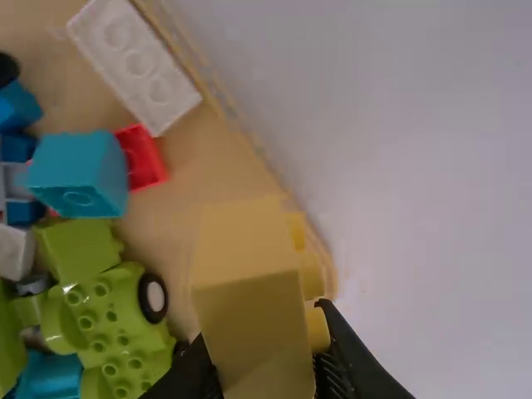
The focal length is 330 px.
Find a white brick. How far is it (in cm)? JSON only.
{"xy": [137, 67], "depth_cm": 15.5}
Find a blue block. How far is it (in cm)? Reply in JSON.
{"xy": [79, 174], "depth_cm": 13.7}
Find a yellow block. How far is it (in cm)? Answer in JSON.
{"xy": [253, 312], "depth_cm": 5.5}
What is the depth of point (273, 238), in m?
0.06
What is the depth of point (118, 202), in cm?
15.5
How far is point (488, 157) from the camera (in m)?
0.18
